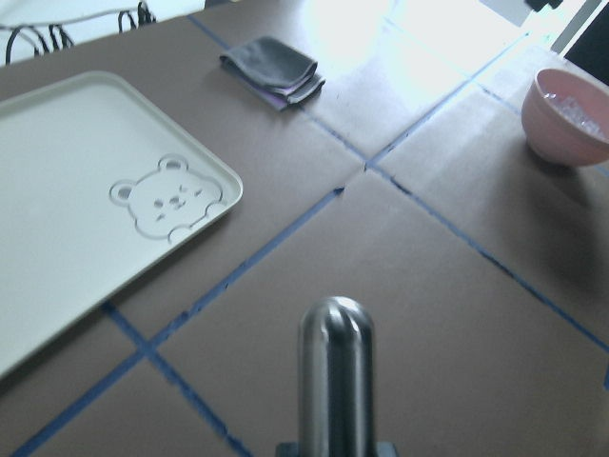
Could you estimate how far the spot at <225, 433> is from the camera in inches?
Answer:
14.7
Work out how far the spot at <308, 401> is from the camera's viewpoint. [inches]
Answer:
4.8
what is distance of the spot at <413, 306> to the camera
[inches]
Answer:
20.2
how far past the spot at <283, 97> is the spot at <267, 25>, depth-wise
[inches]
Answer:
5.2
